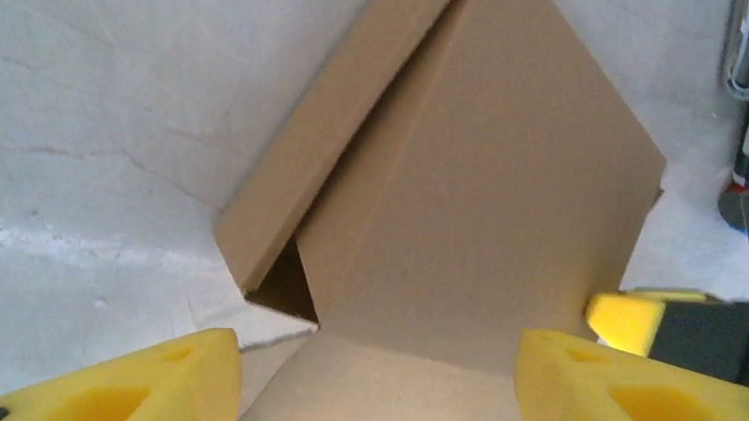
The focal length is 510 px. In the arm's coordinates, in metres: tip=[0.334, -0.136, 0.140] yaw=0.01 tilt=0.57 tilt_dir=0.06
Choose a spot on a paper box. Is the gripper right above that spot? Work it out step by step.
Paper box: at (473, 176)
Where the gripper would land: (199, 146)
Gap right in the picture ≈ 0.078 m
Gap up in the picture ≈ -0.009 m
Picture right, in the arm's axes = (cos(yaw), sin(yaw)) = (cos(0.01), sin(0.01)) = (1.000, 0.010)
Picture up, in the arm's axes = (-sin(yaw), cos(yaw)) = (-0.010, 1.000)
Move = gap right × picture right + gap up × picture up = 0.078 × (1.000, 0.010) + (-0.009) × (-0.010, 1.000) = (0.078, -0.008) m
Goal = tip + move = (0.334, -0.136) + (0.078, -0.008) = (0.412, -0.144) m
Distance to move = √(0.078² + (-0.008)²) = 0.078 m
Lined up (within 0.02 m)? 0.078 ≥ 0.02, so no
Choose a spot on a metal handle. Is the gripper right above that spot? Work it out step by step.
Metal handle: at (745, 39)
Where the gripper would land: (199, 146)
Gap right in the picture ≈ 0.352 m
Gap up in the picture ≈ 0.005 m
Picture right, in the arm's axes = (cos(yaw), sin(yaw)) = (cos(0.01), sin(0.01)) = (1.000, 0.010)
Picture up, in the arm's axes = (-sin(yaw), cos(yaw)) = (-0.010, 1.000)
Move = gap right × picture right + gap up × picture up = 0.352 × (1.000, 0.010) + 0.005 × (-0.010, 1.000) = (0.352, 0.009) m
Goal = tip + move = (0.334, -0.136) + (0.352, 0.009) = (0.686, -0.127) m
Distance to move = √(0.352² + 0.009²) = 0.352 m
Lined up (within 0.02 m)? 0.352 ≥ 0.02, so no
